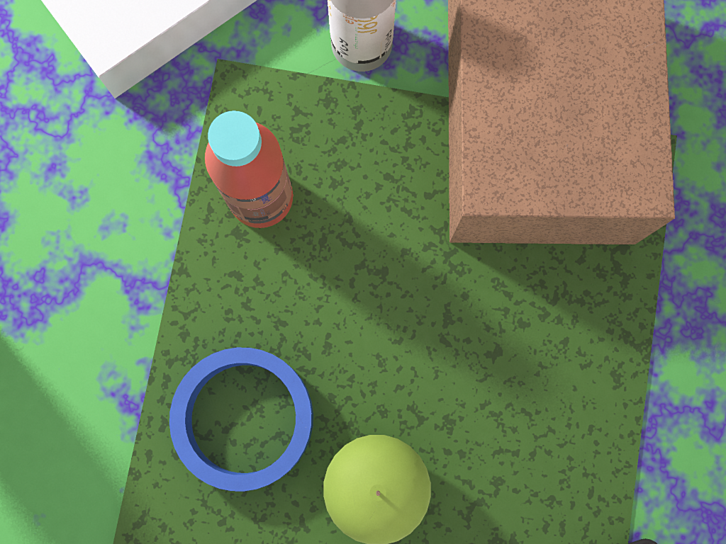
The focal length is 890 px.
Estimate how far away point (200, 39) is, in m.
0.68
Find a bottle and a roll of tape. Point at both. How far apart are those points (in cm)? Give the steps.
Bottle: pixel (248, 169), depth ≈ 53.9 cm
Roll of tape: pixel (186, 407), depth ≈ 60.8 cm
Difference across the image ≈ 16.4 cm
Depth difference = 60.8 - 53.9 = 6.9 cm
Distance = √(difference across the image² + depth difference²) = √(16.4² + 6.9²) = 17.8 cm
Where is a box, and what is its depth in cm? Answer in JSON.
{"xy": [558, 121], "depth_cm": 57.9}
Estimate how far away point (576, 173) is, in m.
0.57
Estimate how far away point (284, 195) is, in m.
0.61
